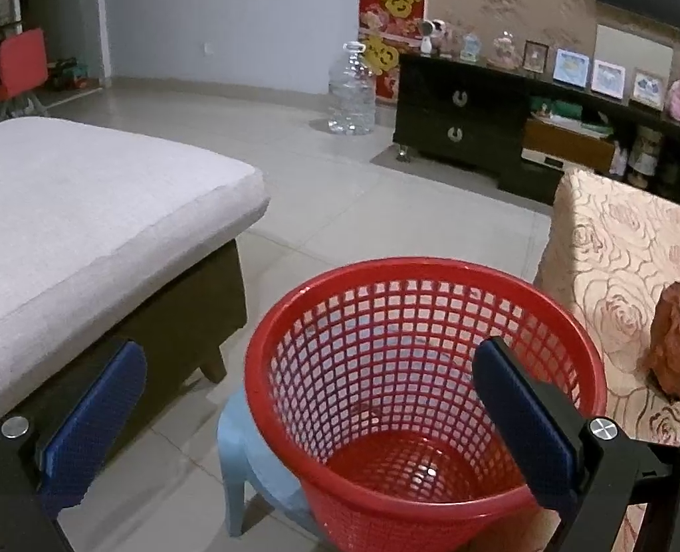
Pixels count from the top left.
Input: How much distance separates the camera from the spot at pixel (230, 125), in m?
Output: About 1.96 m from the camera.
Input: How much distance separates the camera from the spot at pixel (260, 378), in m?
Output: About 0.21 m from the camera.
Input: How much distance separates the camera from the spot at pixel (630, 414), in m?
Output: About 0.26 m from the camera.
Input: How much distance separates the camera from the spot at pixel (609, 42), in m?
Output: About 1.24 m from the camera.
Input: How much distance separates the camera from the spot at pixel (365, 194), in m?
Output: About 1.39 m from the camera.
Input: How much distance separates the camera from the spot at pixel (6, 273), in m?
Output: About 0.30 m from the camera.
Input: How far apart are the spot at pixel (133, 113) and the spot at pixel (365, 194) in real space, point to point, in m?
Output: The distance is about 1.75 m.
